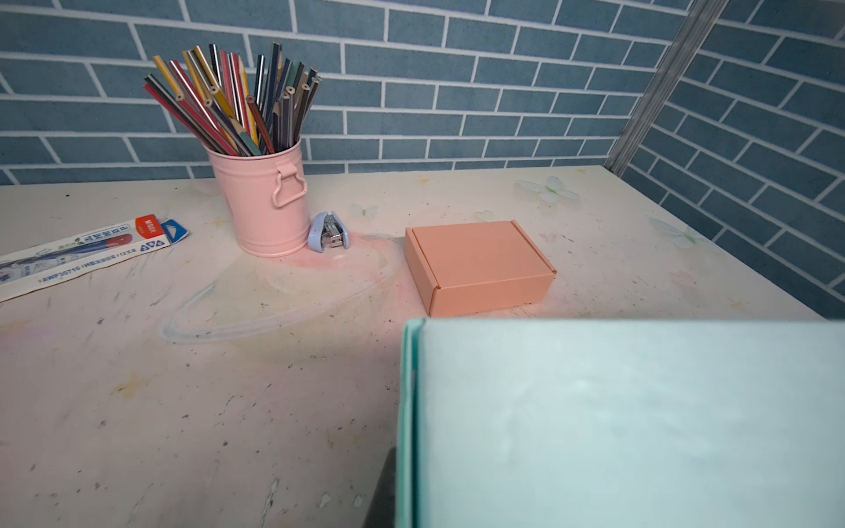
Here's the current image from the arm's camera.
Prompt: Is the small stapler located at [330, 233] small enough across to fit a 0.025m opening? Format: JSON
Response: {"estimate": false}

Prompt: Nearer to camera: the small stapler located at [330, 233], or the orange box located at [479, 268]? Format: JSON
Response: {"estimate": "orange box"}

